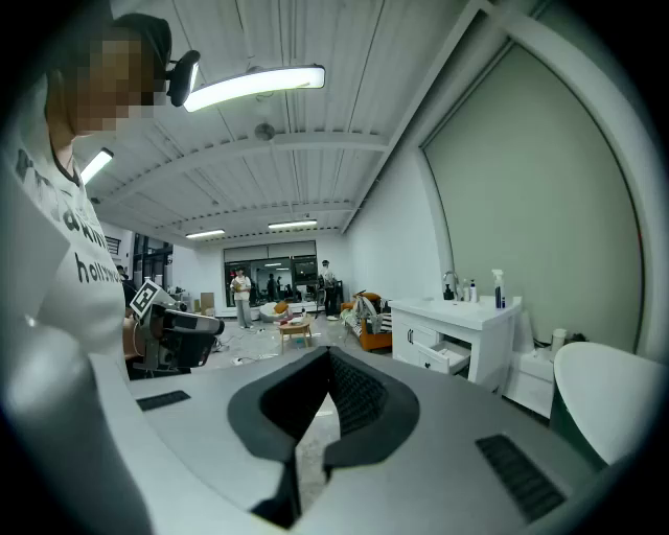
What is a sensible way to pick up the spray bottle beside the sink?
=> Grip it around its body and keep it upright, without squeezing the trigger.
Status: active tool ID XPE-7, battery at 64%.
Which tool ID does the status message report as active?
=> XPE-7
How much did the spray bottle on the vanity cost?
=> The photo doesn't show what it cost, so I can't tell.
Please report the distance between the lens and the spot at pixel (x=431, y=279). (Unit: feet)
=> Approximately 5.0 feet.
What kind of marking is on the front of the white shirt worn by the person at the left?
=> Dark printed lettering
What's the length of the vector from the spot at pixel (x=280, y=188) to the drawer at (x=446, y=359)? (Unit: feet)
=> Approximately 10.9 feet.
